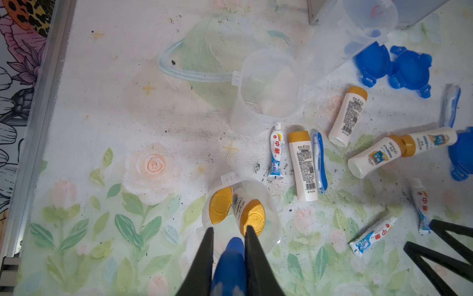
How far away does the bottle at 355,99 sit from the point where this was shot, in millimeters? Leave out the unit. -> 328
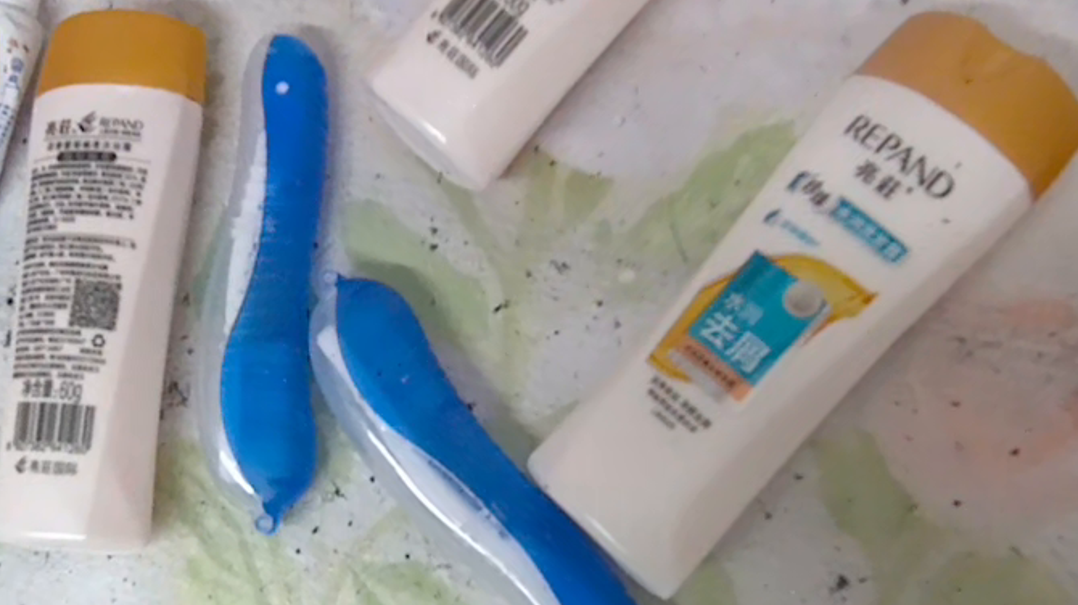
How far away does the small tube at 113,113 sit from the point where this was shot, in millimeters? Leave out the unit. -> 250
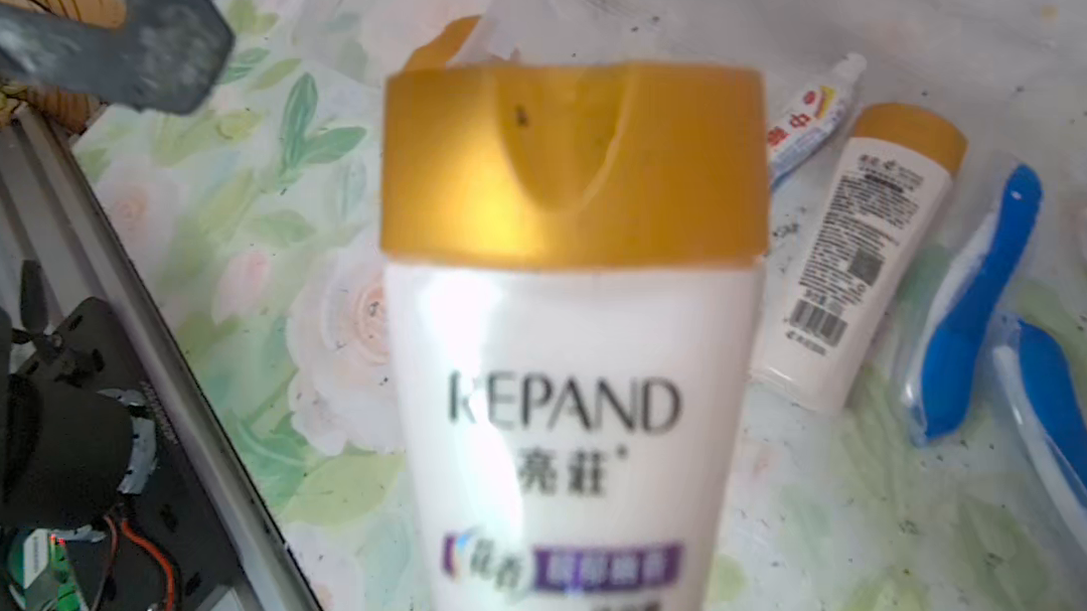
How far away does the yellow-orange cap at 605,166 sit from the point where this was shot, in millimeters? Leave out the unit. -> 62
